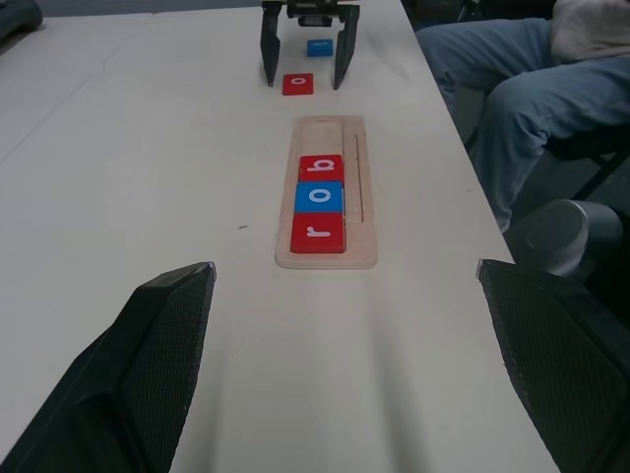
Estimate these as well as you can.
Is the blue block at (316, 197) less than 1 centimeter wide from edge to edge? no
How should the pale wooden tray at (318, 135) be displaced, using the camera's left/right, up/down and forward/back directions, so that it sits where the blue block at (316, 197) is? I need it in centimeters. left: 0.2; down: 5.5; back: 6.0
